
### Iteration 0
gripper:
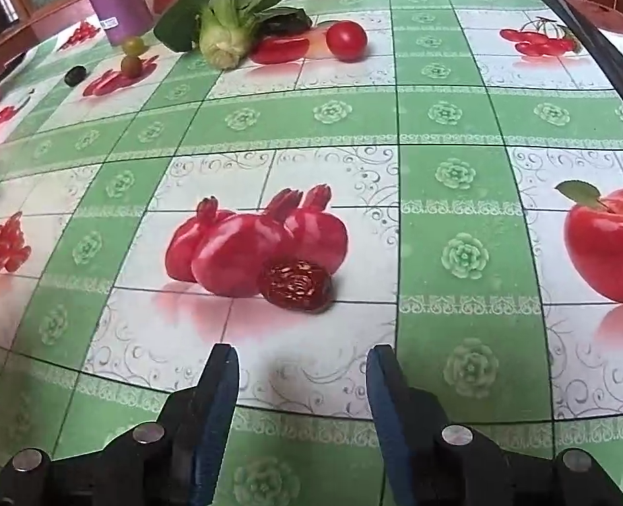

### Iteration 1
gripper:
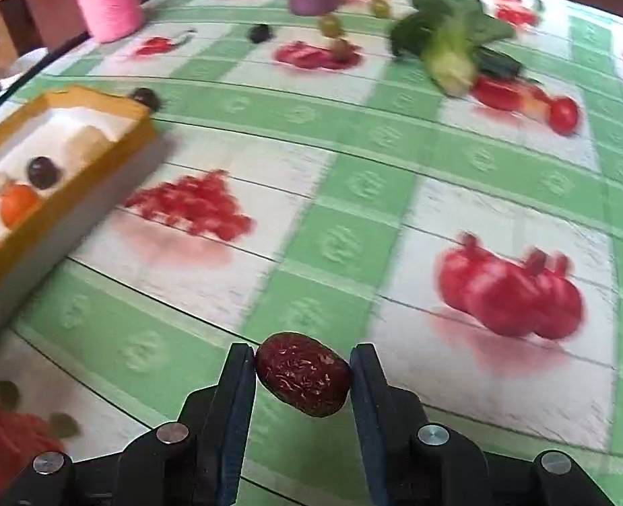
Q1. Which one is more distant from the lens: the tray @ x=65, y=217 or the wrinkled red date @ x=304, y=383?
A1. The tray

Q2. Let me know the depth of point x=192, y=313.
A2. Approximately 205 millimetres

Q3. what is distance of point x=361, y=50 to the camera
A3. Approximately 368 millimetres

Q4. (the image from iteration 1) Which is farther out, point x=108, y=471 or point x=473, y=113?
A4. Point x=473, y=113

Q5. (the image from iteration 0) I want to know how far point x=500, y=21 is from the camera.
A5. Approximately 286 millimetres

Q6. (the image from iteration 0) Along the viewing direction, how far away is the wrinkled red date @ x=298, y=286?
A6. Approximately 164 millimetres

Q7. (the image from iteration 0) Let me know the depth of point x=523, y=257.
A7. Approximately 157 millimetres

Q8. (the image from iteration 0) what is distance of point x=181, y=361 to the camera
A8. Approximately 158 millimetres

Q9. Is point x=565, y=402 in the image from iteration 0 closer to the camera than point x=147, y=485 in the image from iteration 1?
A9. Nope

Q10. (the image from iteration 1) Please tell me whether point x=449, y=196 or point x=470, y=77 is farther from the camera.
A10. Point x=470, y=77

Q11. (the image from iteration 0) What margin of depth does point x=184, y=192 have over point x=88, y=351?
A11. Approximately 51 millimetres

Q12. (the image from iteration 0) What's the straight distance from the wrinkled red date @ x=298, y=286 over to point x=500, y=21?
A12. Approximately 295 millimetres

